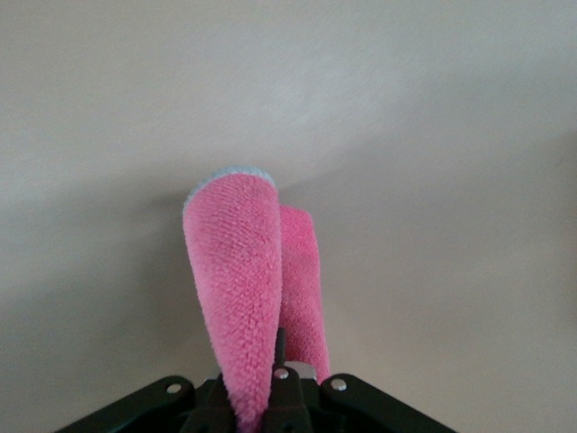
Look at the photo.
- Which is nearer to the camera, would you say: the point at <326, 271> or the point at <248, 278>?
= point at <248, 278>
- Depth order question: does the point at <487, 348> come after the point at <101, 179> going away from the camera? Reply YES or NO.
= YES
- Tell me how far into the scene the point at <104, 32> sits, measured from the camera. Answer in m.
= 0.22
- Judging by depth only, is the point at <150, 212> nearer to the viewer than the point at <554, 354>? Reply YES or NO.
= YES
- how far away is the point at <101, 179> from the point at <248, 278>
Answer in m.
= 0.17
